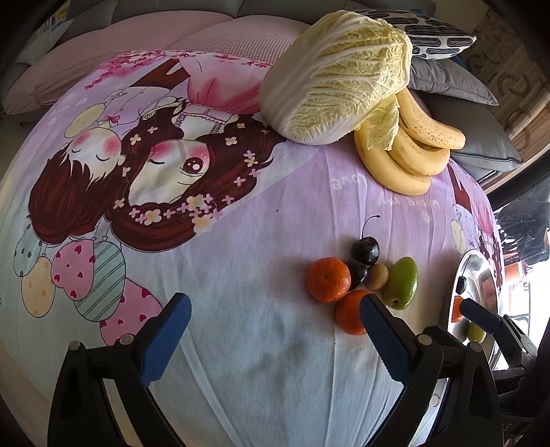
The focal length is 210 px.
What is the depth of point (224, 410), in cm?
12.6
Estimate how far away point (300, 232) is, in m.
0.19
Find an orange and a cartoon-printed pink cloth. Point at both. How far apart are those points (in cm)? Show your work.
Orange: pixel (327, 278), depth ~ 15.9 cm
Cartoon-printed pink cloth: pixel (155, 183), depth ~ 17.7 cm
Difference across the image ~ 17.8 cm
Depth difference = 17.7 - 15.9 = 1.8 cm
Straight-line distance = sqrt(difference across the image**2 + depth difference**2) = sqrt(17.8**2 + 1.8**2) = 17.9 cm
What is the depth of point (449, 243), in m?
0.24
